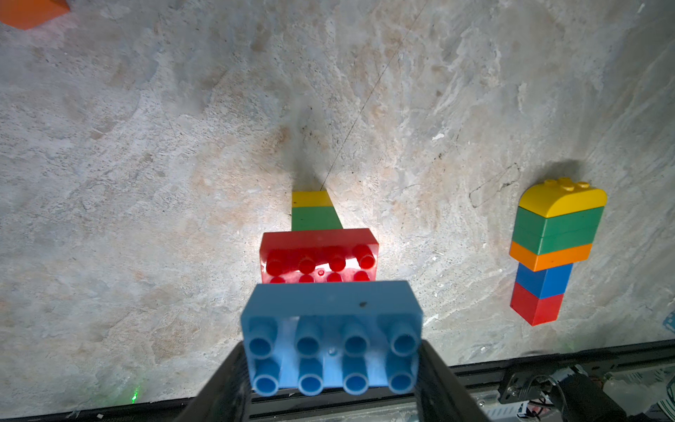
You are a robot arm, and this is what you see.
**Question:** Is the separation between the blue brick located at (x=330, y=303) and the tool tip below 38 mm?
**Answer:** yes

